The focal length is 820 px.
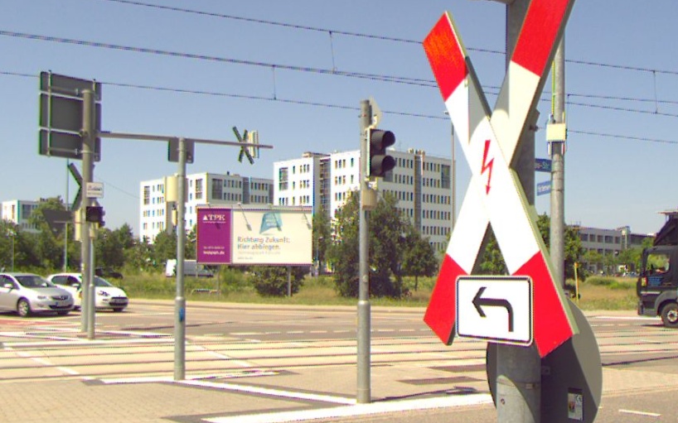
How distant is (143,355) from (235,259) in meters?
41.9

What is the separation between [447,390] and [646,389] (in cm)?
255

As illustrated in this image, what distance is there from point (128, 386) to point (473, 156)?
28.7 ft

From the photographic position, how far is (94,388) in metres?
10.4

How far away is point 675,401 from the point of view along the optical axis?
29.7 feet

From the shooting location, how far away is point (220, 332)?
66.2 feet

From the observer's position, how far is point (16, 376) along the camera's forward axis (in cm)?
1221

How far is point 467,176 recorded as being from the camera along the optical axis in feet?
10.6

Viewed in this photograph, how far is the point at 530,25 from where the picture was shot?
2761mm

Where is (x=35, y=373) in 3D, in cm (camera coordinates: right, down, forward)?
(-465, 240, 1248)

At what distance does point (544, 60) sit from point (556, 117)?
10826mm

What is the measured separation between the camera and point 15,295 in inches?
1123

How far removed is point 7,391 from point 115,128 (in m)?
13.5

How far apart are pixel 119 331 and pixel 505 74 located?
18.3m

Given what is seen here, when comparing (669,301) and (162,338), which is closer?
(162,338)

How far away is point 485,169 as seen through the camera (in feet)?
10.2

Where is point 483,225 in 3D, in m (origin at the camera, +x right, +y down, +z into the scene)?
(0.55, 0.05, 3.10)

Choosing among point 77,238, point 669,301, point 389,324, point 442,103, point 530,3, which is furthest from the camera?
point 669,301

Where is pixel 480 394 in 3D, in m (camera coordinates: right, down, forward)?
(1.69, 2.11, 9.67)

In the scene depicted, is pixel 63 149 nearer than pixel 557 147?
No

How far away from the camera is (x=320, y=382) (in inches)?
431

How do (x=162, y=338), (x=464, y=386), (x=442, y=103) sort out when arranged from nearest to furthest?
1. (x=442, y=103)
2. (x=464, y=386)
3. (x=162, y=338)

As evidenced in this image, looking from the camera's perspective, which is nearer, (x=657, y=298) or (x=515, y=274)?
(x=515, y=274)
